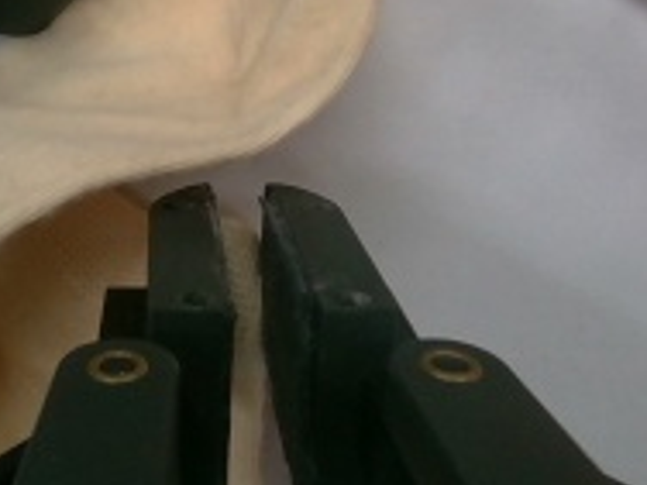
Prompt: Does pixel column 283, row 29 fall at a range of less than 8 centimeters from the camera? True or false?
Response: False

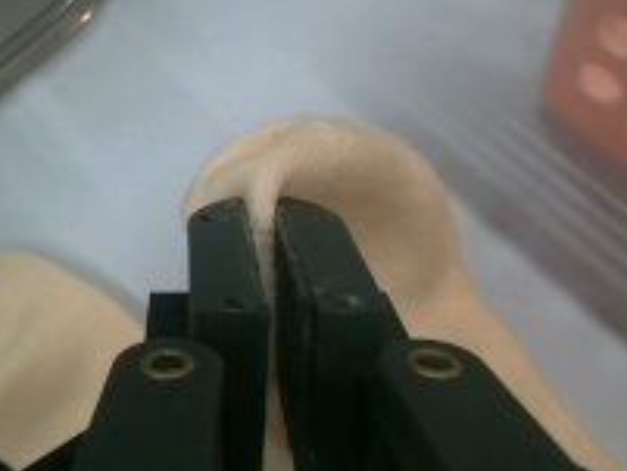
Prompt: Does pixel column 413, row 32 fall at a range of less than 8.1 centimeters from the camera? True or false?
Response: False

